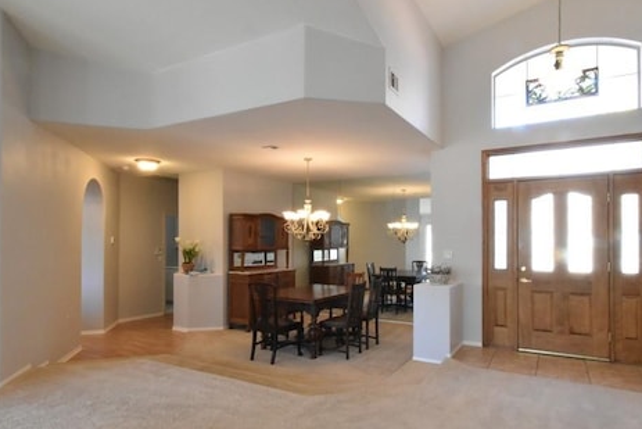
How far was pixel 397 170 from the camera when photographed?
681cm

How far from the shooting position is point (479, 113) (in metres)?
4.89

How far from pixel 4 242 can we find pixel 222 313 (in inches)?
141

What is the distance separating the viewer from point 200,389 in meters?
3.52

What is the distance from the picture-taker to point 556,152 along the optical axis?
4.48 m

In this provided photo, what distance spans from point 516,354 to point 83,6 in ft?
17.9

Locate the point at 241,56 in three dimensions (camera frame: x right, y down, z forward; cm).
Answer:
(-72, -145, 380)

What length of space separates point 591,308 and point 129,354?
5676 millimetres

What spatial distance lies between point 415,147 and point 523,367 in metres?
2.83

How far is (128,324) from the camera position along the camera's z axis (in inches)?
289

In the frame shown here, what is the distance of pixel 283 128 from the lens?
435cm

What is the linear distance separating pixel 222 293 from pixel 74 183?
2.74 m

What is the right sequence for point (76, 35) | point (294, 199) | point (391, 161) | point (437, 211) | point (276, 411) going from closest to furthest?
point (276, 411) → point (76, 35) → point (437, 211) → point (391, 161) → point (294, 199)

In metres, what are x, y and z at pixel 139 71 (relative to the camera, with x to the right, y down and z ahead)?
(-1.96, -1.54, 4.50)

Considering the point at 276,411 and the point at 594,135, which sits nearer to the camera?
the point at 276,411

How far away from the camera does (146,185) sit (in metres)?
8.19

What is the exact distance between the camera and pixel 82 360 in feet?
16.7

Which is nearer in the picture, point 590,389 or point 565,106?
point 590,389

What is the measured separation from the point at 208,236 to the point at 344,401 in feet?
14.8

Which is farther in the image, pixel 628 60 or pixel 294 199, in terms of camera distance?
pixel 294 199

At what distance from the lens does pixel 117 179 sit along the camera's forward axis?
24.3 ft

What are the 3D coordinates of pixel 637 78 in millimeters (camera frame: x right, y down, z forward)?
(3345, -1427, 4140)

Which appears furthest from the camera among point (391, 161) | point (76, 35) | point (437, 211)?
point (391, 161)
